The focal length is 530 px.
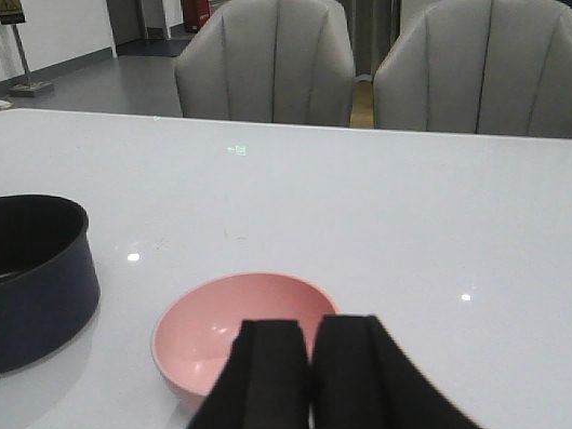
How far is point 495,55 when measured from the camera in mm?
1213

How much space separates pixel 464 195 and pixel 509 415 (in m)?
0.360

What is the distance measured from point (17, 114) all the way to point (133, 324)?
77.8cm

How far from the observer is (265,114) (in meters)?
1.470

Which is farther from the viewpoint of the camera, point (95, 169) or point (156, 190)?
point (95, 169)

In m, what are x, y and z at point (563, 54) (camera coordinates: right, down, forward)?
(0.583, -0.335, 1.113)

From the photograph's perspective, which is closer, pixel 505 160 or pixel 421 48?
pixel 505 160

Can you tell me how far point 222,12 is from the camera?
1.417 meters

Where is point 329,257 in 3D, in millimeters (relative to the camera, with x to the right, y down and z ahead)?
(46, 46, 564)

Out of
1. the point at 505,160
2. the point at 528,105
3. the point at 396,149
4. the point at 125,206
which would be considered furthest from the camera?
the point at 528,105

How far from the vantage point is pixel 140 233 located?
624 mm

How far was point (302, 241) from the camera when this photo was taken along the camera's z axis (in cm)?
59.6

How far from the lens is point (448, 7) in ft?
4.038

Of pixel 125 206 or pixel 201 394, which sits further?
pixel 125 206

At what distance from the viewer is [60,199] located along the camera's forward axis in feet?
1.711

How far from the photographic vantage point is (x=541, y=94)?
1.161 m

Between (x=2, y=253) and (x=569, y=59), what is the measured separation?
43.06 inches

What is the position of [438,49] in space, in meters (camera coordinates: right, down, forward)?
(0.355, -0.385, 1.237)

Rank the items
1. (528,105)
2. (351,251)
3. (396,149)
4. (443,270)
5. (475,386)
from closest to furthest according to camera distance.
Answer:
(475,386) → (443,270) → (351,251) → (396,149) → (528,105)

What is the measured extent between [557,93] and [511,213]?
2.080 ft

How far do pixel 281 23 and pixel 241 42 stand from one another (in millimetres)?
117

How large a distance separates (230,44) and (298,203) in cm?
87.4

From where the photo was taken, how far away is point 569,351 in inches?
16.79
